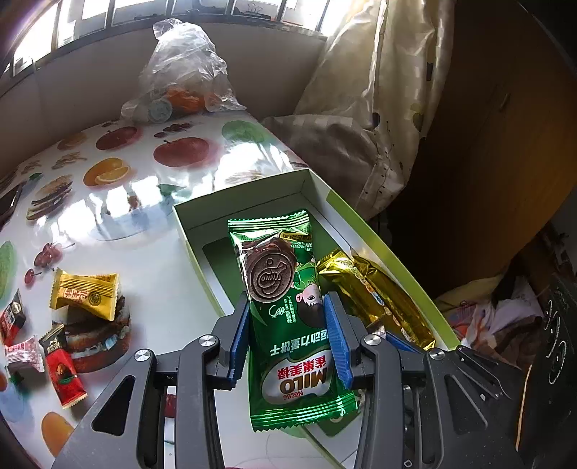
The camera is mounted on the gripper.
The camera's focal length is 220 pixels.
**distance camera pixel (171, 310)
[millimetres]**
148

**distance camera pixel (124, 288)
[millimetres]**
145

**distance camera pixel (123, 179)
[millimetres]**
213

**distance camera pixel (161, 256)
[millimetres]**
171

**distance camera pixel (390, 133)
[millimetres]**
455

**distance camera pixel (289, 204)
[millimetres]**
237

